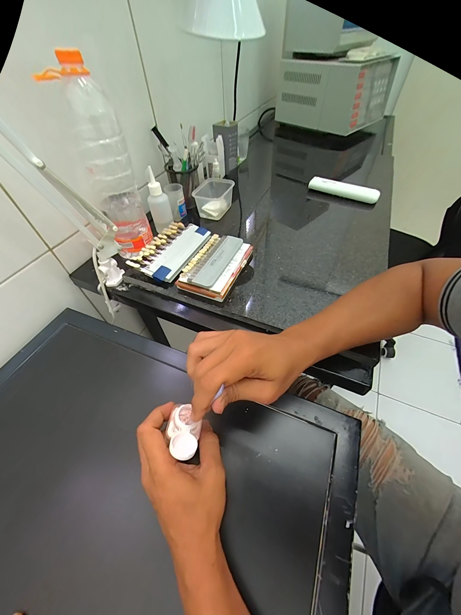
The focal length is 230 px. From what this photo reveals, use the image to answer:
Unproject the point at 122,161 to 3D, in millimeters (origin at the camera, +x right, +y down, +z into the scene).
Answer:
(-193, -262, 419)

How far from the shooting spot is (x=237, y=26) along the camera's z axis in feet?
1.45

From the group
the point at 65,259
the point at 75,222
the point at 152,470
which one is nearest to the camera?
the point at 152,470

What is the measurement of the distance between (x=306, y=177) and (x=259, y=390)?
1.25m

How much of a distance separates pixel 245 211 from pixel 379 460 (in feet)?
4.95

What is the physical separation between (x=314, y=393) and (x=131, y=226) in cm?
53.4

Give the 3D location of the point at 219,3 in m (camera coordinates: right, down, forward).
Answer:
(-0.020, -0.538, 0.412)

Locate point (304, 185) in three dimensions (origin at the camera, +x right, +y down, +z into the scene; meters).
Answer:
(0.391, -0.648, 1.240)

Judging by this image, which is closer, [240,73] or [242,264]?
[242,264]

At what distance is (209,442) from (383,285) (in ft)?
1.04

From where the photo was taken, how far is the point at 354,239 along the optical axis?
0.52m

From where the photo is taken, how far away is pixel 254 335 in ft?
0.85

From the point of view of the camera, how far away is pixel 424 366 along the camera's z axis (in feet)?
3.79

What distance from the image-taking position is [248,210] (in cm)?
156.6

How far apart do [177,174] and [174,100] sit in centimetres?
23.3

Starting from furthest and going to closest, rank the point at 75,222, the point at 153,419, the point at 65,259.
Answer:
the point at 65,259 > the point at 75,222 > the point at 153,419

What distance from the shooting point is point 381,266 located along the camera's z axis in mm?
458

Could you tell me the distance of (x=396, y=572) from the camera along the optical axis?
0.37 meters

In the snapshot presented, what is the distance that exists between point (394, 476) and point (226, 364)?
420 millimetres

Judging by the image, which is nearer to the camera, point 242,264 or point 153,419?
point 153,419

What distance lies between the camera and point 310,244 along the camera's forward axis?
50.9 cm

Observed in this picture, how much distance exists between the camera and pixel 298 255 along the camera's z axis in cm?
48.6
